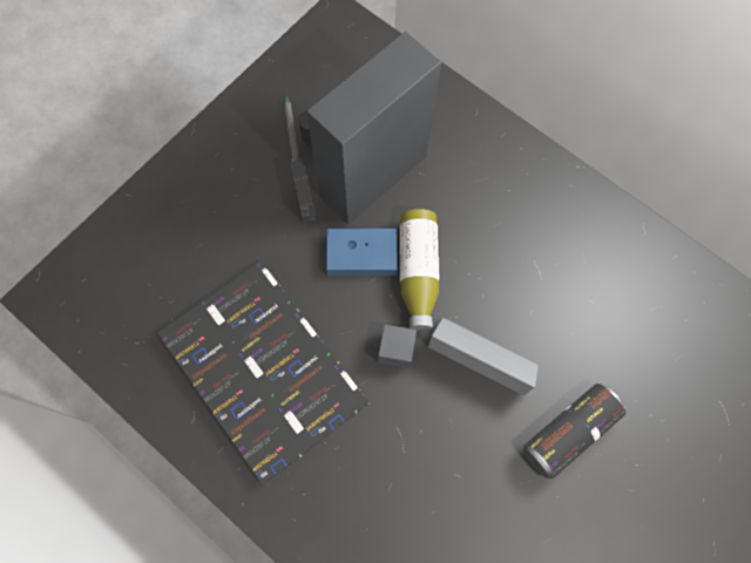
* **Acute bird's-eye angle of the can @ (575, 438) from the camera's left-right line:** 38 deg
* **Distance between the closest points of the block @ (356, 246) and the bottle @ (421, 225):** 0.5 cm
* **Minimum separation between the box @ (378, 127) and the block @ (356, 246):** 1.6 cm
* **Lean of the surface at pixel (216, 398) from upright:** 90 deg
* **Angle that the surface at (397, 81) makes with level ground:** 0 deg
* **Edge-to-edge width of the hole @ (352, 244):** 1.3 cm
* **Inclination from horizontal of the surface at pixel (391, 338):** 0 deg
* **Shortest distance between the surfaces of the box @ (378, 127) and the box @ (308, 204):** 1.3 cm
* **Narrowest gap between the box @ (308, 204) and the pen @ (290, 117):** 0.6 cm
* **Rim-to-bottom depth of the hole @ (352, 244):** 0.8 cm
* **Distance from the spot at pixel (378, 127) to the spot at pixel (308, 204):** 17.8 cm
